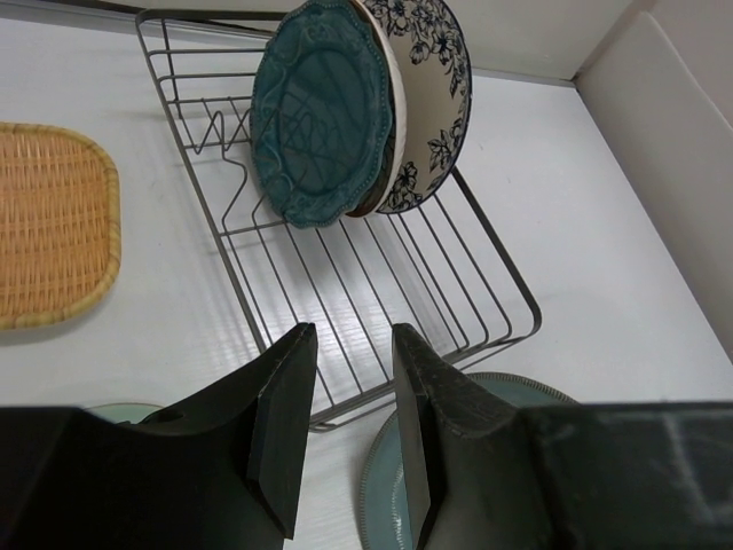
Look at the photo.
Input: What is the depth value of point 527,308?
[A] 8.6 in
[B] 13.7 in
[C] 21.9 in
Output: [C] 21.9 in
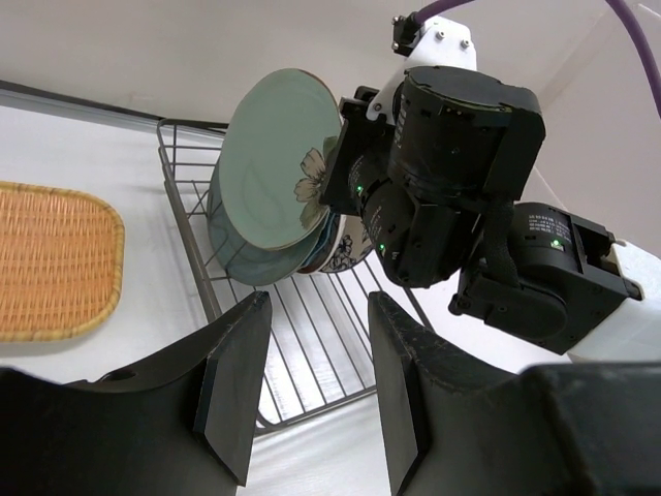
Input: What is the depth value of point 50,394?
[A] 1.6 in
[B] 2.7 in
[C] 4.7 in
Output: [A] 1.6 in
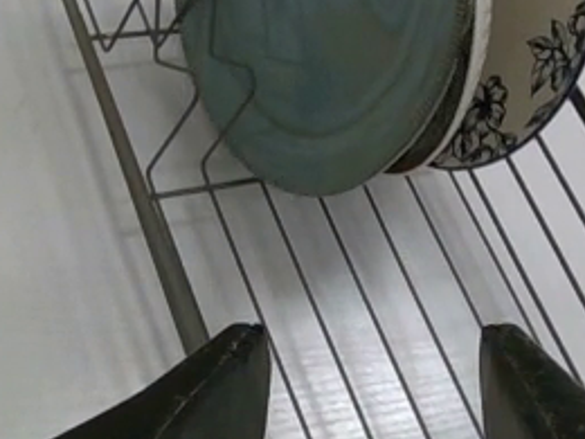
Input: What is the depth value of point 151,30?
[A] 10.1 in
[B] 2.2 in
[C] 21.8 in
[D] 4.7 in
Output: [C] 21.8 in
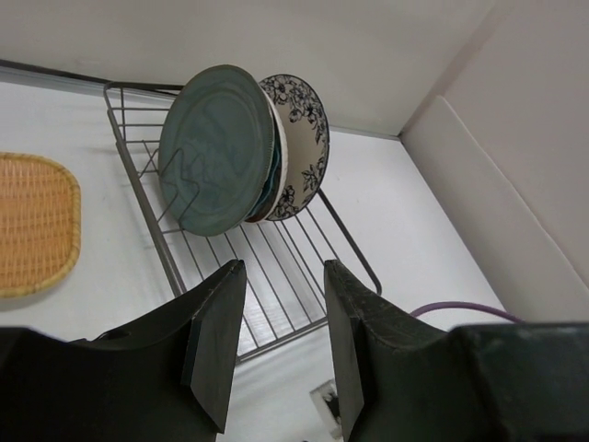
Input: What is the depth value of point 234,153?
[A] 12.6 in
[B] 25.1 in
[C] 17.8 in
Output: [C] 17.8 in
